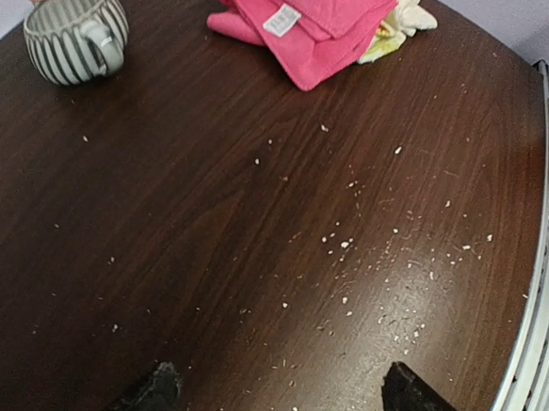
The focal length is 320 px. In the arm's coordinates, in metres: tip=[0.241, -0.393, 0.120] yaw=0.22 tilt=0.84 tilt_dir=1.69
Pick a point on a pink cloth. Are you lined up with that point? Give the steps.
Pink cloth: at (341, 13)
Spot straight below the gripper: (260, 365)
Offset right in the image ≈ 0.064 m
Offset up in the image ≈ 0.284 m
Image right, in the arm's axes = (cos(yaw), sin(yaw)) = (cos(0.22), sin(0.22)) = (0.976, 0.218)
Image up, in the arm's axes = (-sin(yaw), cos(yaw)) = (-0.218, 0.976)
Move = offset right * image right + offset up * image up = 0.064 * (0.976, 0.218) + 0.284 * (-0.218, 0.976) = (0.001, 0.291) m
Target = tip + move = (0.241, -0.393) + (0.001, 0.291) = (0.242, -0.102) m
Length of the move = sqrt(0.001^2 + 0.291^2) = 0.291 m
Lined up (within 0.02 m)? 0.291 >= 0.02, so no
